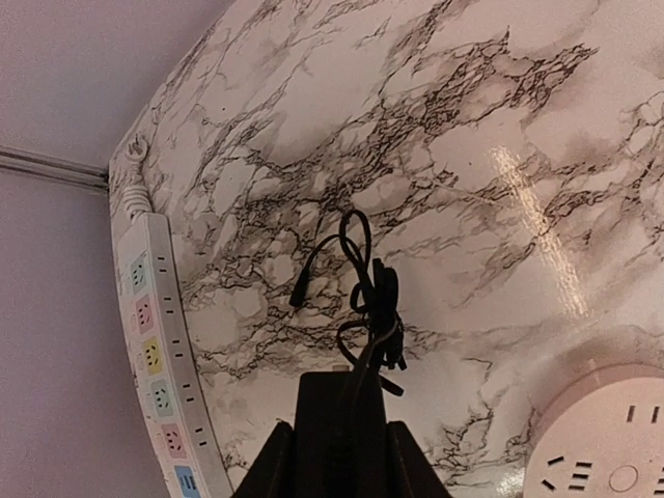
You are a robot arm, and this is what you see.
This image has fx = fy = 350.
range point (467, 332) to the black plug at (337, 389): 10.8 centimetres.
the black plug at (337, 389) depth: 9.6 centimetres.
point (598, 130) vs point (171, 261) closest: Point (598, 130).
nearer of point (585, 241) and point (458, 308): Point (585, 241).
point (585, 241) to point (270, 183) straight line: 21.9 centimetres.
